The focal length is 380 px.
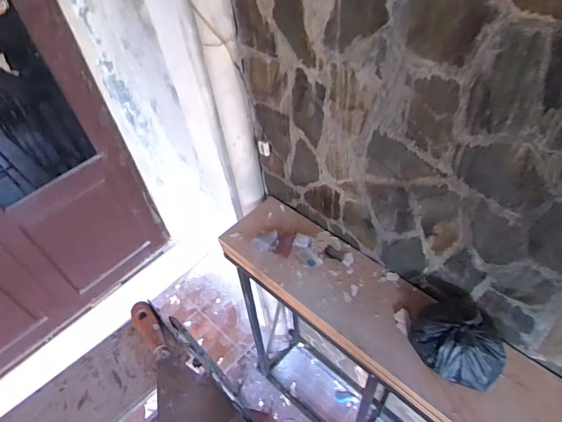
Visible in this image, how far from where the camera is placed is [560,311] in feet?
3.21

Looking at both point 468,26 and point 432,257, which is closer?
point 468,26

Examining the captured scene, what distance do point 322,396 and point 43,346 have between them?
1695 mm

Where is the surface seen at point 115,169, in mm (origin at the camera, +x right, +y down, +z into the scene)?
(-914, -228, 2099)

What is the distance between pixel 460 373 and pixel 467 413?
0.340ft

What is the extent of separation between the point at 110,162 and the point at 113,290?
0.86m

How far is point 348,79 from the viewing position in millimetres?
969

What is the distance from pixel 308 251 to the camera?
1.40 metres

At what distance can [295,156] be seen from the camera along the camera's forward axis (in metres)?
1.33

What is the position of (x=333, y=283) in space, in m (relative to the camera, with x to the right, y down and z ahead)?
(0.182, 0.251, 1.319)

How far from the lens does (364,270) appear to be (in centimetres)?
135.2

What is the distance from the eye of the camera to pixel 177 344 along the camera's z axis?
0.51 metres

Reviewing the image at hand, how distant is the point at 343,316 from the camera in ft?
4.00

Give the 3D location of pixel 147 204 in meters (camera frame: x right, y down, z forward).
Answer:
(-0.820, -0.043, 2.346)

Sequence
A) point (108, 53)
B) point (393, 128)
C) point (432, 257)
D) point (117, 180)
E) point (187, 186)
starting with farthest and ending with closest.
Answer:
point (187, 186) > point (117, 180) > point (108, 53) > point (432, 257) > point (393, 128)

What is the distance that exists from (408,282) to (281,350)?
1344 mm

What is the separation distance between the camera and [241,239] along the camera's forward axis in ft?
4.70

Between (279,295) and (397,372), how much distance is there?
0.45 metres

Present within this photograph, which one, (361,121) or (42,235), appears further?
(42,235)

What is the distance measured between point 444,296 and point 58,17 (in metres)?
1.85

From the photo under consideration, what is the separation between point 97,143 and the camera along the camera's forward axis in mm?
1976

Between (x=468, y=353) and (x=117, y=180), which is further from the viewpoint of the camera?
(x=117, y=180)

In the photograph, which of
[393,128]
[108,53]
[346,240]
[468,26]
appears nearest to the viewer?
[468,26]
